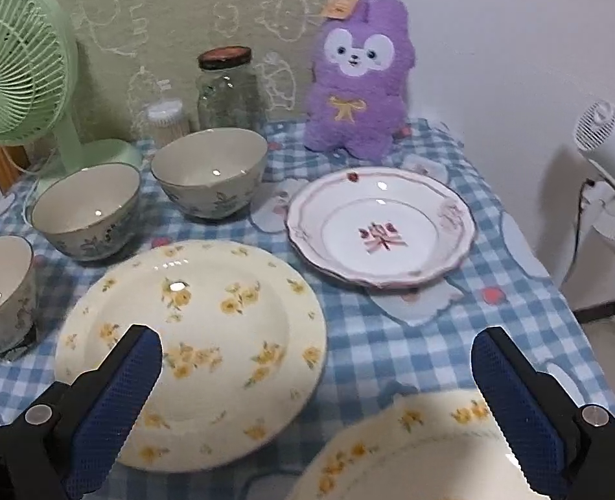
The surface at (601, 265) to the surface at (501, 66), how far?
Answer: 737 millimeters
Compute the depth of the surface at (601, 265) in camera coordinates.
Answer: 923 millimeters
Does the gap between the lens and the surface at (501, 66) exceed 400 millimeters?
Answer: yes
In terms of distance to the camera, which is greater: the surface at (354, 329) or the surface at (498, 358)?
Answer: the surface at (354, 329)
